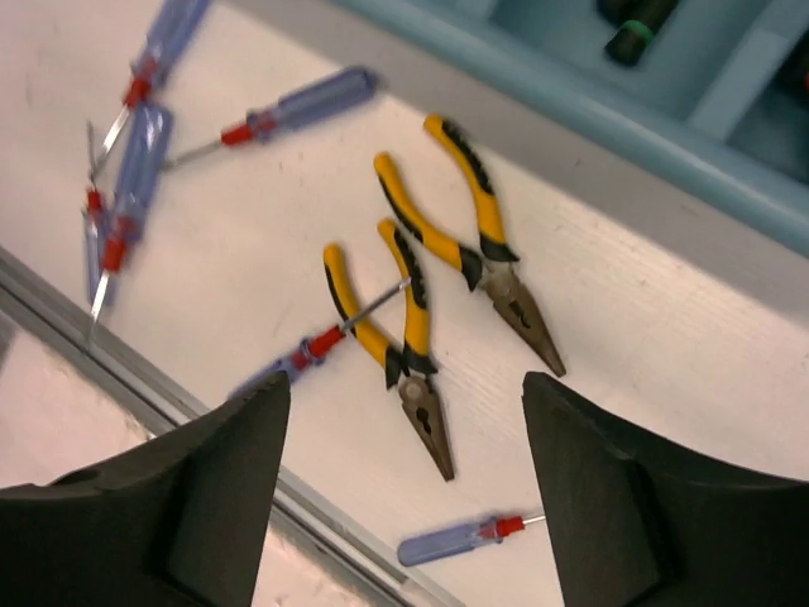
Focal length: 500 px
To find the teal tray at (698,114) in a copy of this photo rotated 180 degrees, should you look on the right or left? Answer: Left
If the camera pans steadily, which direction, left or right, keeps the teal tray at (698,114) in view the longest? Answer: Right
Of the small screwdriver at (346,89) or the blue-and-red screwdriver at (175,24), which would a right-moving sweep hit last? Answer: The small screwdriver
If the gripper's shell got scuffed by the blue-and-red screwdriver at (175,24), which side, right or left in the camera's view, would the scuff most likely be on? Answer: Left
